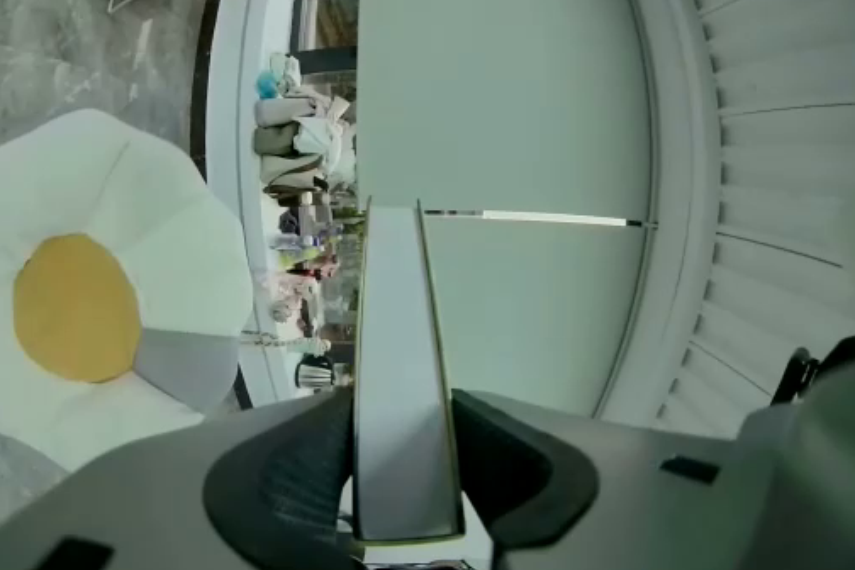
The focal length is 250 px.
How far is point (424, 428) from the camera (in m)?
0.08
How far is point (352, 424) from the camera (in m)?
0.09
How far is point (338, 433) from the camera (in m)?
0.08
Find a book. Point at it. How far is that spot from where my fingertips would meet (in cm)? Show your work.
Where the fingertips would meet: pixel (421, 385), depth: about 11.0 cm
Book: pixel (404, 379), depth: about 9.6 cm
Ahead = object depth - fingertip depth = 9.6 - 11.0 = -1.4 cm
Right of the fingertips: about -0.8 cm
Down from the fingertips: about -0.9 cm
Total distance = sqrt(ahead^2 + right^2 + down^2) = sqrt((-1.4)^2 + (-0.8)^2 + (-0.9)^2) = 1.8 cm
